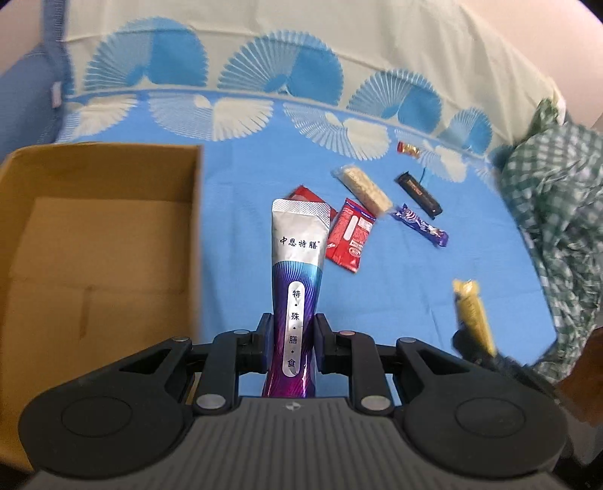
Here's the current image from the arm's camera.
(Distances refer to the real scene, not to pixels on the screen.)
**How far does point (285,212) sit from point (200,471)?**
0.112 meters

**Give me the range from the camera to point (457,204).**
0.603 meters

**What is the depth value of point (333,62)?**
0.502 meters

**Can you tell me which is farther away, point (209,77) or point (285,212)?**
Point (209,77)

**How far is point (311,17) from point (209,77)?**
0.243 meters

